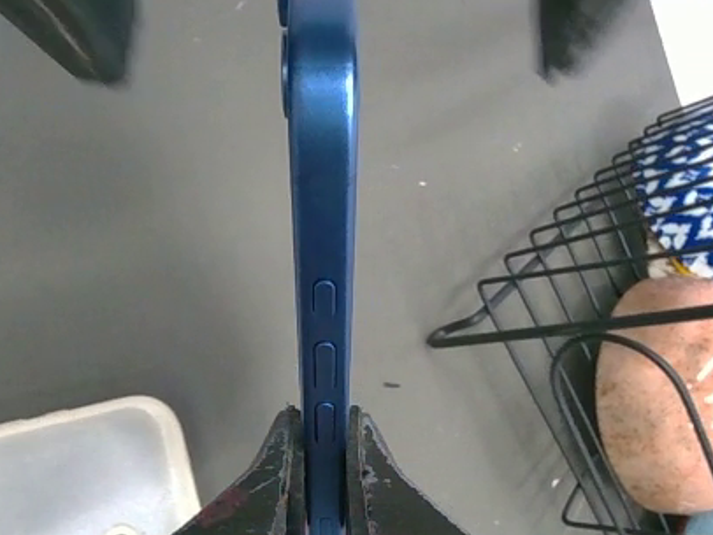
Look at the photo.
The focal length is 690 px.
I want to know how far pixel (53,309) is from the camera. A rough figure will do. Don't use digits.
Answer:
twenty-one centimetres
For pixel (21,44) and pixel (552,6), whose distance to the camera is larger?
Answer:
pixel (21,44)
Roughly how far is pixel (260,500) from pixel (53,309) in the actual scene? A rough figure will do. Don't use digits.
Answer:
fourteen centimetres
